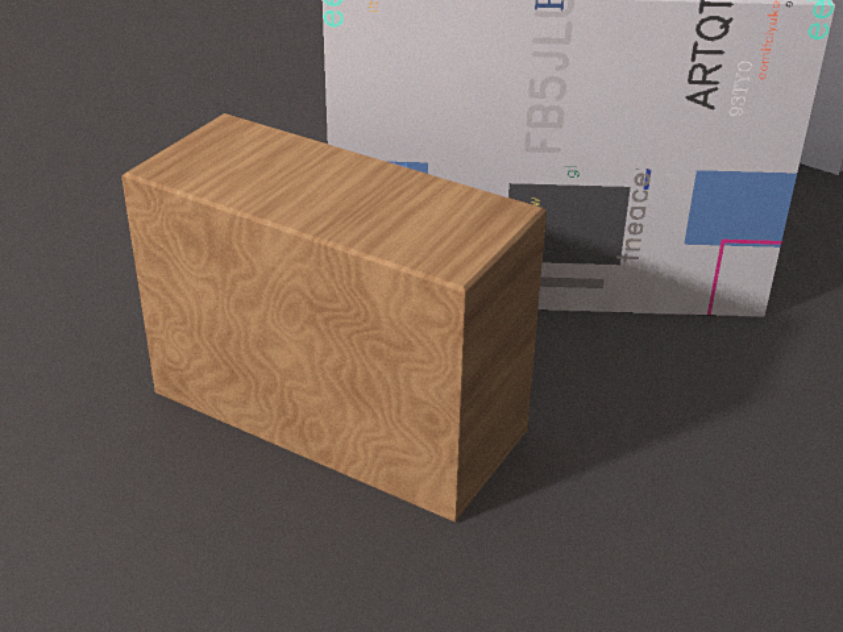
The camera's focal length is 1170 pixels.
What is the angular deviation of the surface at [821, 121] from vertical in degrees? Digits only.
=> 0
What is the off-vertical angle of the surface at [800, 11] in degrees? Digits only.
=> 1
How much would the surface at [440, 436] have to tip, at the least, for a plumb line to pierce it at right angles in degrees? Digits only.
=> 90
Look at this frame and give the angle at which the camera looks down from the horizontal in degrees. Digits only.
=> 36
